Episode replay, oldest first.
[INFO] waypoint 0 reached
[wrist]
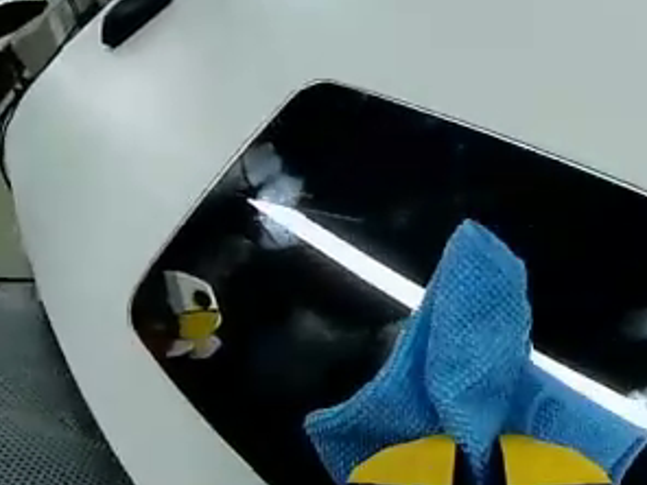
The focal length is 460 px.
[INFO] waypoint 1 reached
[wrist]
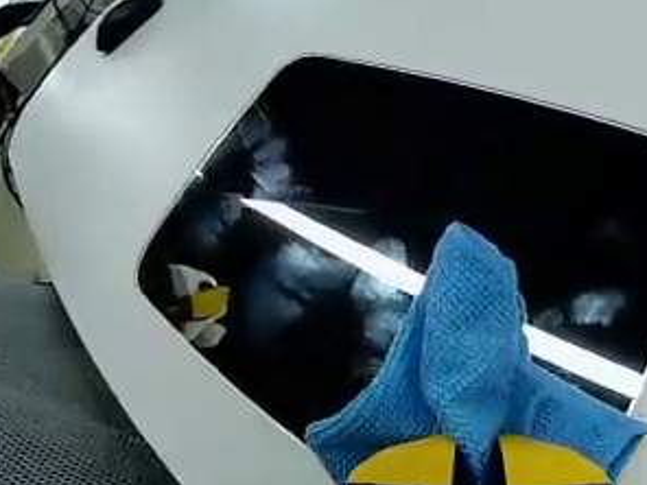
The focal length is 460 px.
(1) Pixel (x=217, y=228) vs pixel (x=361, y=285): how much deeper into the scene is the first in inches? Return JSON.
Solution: {"value_in": 2}
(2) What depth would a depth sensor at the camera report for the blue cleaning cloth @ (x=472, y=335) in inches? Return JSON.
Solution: {"value_in": 4}
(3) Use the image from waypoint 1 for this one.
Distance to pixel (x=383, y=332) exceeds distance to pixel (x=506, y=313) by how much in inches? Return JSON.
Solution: {"value_in": 2}
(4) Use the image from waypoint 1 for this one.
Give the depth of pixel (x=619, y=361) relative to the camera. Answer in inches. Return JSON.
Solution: {"value_in": 4}
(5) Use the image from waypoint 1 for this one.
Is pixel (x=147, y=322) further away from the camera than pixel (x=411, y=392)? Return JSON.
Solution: {"value": true}
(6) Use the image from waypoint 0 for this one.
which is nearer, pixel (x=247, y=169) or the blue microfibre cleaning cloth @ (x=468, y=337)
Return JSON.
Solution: {"value": "blue microfibre cleaning cloth @ (x=468, y=337)"}
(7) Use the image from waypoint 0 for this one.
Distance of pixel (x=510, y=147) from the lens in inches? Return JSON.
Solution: {"value_in": 7}
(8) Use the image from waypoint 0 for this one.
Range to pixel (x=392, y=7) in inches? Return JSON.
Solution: {"value_in": 11}
